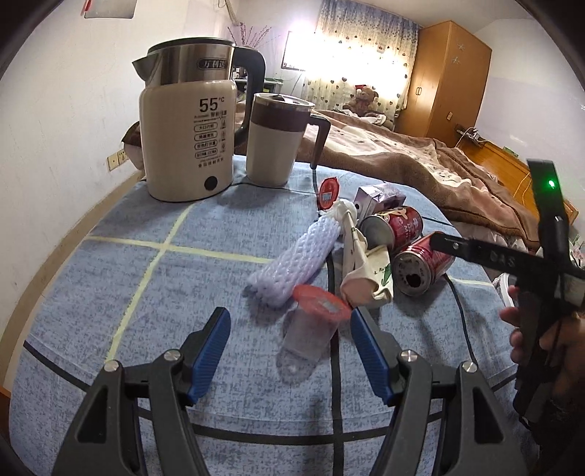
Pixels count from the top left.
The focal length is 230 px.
In terms of distance from the camera, by what margin does the lidded mug at (274, 139) exceed the crumpled cream paper bag at (366, 275)? Answer in a sentence.
That's about 4.8 inches.
In terms of distance from the camera, by what margin does the purple carton at (380, 198) exceed the cream electric kettle at (187, 136)? Answer in a sentence.
That's about 1.4 inches.
In terms of distance from the camera, by what margin does the spot at (431, 292) exceed the blue tablecloth at (110, 293)? Answer in a sentence.
That's about 2.5 inches.
In terms of distance from the camera, by what margin does the spot at (109, 166) exceed the spot at (290, 287)? Answer in a sentence.
That's about 28.5 inches.
How far does the crumpled cream paper bag at (366, 275) sit from the purple carton at (380, 198)? Tell me briefly.
roughly 5.5 inches
Is the spot at (110, 347) set back farther from the camera than the spot at (294, 135)?
Nope.
distance the spot at (170, 361) and the cream electric kettle at (187, 136)
Answer in a sentence.
My estimate is 9.5 inches.
hey which is further back, the spot at (170, 361) or the red lid at (320, 302)
Answer in a sentence.
The red lid at (320, 302) is further away.
